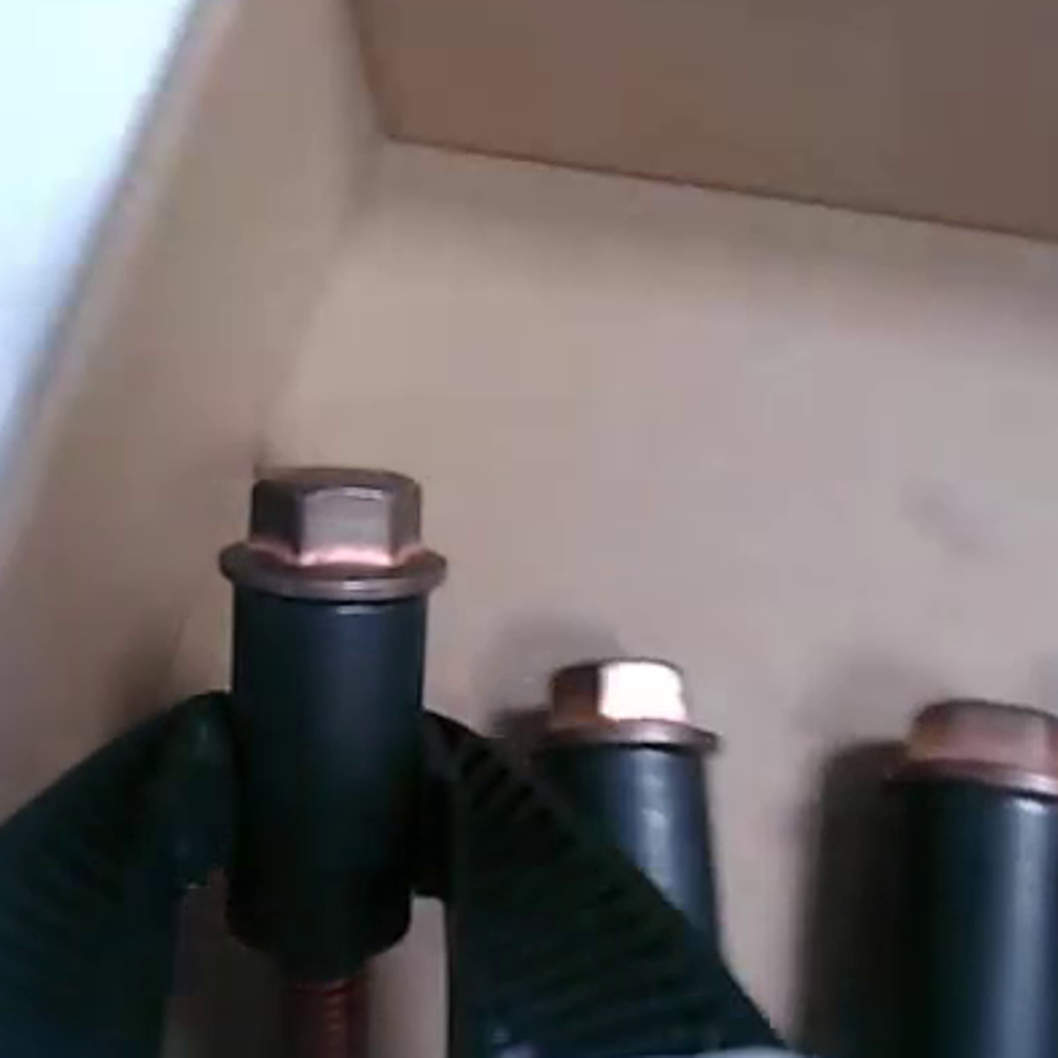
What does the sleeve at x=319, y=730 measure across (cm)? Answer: 1.9
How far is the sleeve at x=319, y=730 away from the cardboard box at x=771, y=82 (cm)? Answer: 9.8
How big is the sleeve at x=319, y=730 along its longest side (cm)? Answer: 5.1
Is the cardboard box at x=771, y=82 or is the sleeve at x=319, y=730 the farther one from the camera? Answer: cardboard box
